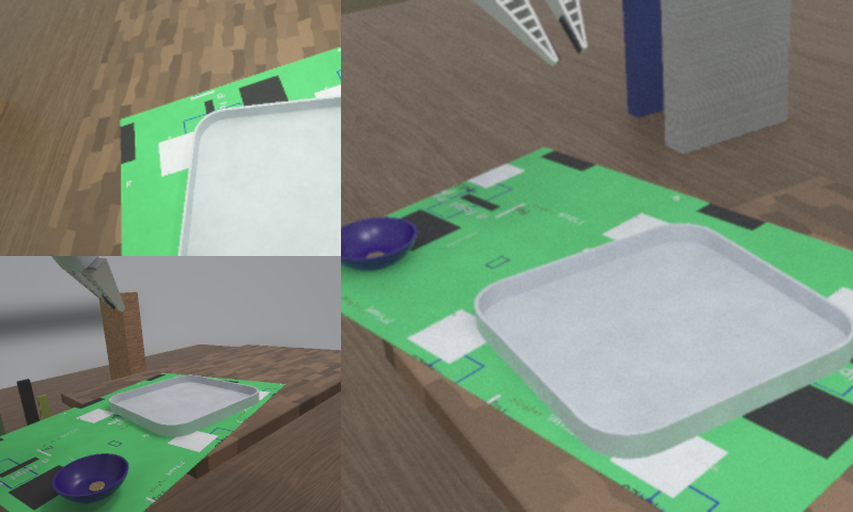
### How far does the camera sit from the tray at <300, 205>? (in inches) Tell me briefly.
The camera is 12.6 inches from the tray at <300, 205>.

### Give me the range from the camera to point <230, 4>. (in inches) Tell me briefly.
It's about 23.8 inches away.

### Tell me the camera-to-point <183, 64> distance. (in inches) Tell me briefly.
It's 21.9 inches away.

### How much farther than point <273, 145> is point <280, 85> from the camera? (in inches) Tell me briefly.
Looks like 2.3 inches.

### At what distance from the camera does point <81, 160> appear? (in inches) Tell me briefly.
Looks like 20.4 inches.

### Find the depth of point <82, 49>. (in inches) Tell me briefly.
About 92.4 inches.

